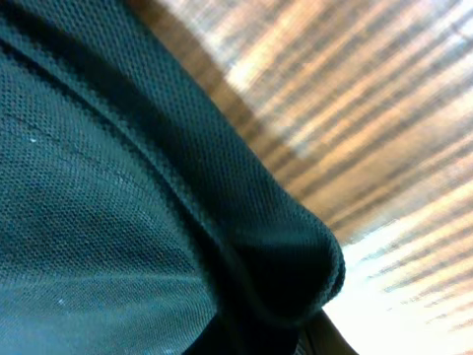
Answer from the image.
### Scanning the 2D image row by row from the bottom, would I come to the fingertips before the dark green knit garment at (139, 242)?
yes

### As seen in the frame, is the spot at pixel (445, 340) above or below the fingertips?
below

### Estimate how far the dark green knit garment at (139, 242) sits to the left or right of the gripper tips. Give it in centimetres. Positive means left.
+3.8

